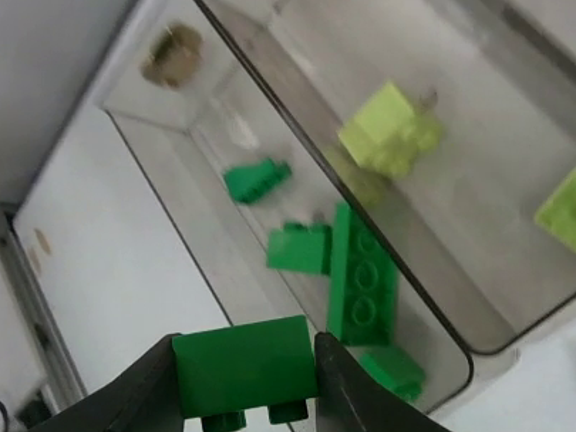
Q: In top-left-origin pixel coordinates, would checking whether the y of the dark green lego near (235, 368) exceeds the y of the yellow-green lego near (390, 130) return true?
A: Yes.
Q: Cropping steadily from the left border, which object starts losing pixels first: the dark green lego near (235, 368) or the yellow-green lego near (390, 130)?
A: The dark green lego.
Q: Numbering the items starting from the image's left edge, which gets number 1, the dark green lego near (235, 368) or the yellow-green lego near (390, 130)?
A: The dark green lego.
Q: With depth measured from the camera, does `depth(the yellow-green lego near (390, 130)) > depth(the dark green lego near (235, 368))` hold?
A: Yes.
